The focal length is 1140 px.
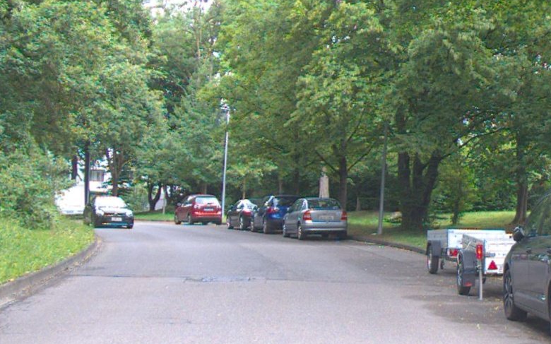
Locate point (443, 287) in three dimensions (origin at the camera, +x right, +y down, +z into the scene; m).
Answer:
(2.77, 1.83, 18.69)

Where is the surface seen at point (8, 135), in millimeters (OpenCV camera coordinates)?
(-7561, -992, 34074)

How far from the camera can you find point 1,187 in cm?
2922

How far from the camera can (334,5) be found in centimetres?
3835

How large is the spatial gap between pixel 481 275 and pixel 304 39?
28.0 metres

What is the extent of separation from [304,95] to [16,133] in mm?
8921

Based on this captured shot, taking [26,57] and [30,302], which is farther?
[26,57]

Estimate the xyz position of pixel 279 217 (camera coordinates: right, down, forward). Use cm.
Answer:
(17, 172, 4579)

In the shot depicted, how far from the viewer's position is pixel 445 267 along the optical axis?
79.5 feet

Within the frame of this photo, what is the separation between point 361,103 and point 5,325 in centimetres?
2286

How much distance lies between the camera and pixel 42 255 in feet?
71.1

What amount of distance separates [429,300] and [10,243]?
9594 millimetres

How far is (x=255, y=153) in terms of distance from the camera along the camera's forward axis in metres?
56.3

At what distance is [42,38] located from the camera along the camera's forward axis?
1338 inches

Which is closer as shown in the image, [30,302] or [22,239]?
[30,302]

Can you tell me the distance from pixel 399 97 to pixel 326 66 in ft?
8.27

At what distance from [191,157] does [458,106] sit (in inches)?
1487

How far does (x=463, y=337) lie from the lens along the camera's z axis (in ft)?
39.6

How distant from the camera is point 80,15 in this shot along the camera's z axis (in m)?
32.5

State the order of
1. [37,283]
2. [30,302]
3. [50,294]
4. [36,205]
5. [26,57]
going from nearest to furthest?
[30,302] → [50,294] → [37,283] → [36,205] → [26,57]

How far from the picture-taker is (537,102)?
3628 cm

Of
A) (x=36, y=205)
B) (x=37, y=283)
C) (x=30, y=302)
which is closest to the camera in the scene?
(x=30, y=302)

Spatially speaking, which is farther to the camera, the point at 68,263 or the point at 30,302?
the point at 68,263
